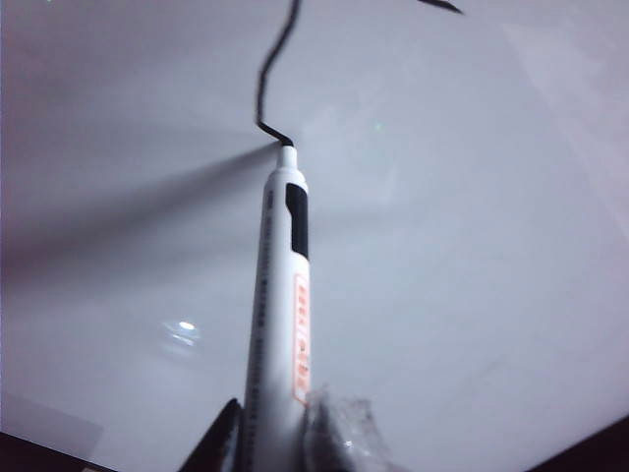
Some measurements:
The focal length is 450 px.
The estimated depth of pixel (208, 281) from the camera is 0.224 meters.
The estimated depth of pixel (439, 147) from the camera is 0.153 meters.
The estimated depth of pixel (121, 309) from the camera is 0.255 meters.
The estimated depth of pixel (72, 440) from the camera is 0.416 meters.
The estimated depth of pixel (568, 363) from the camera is 0.213 meters.
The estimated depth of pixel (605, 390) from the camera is 0.221 meters.
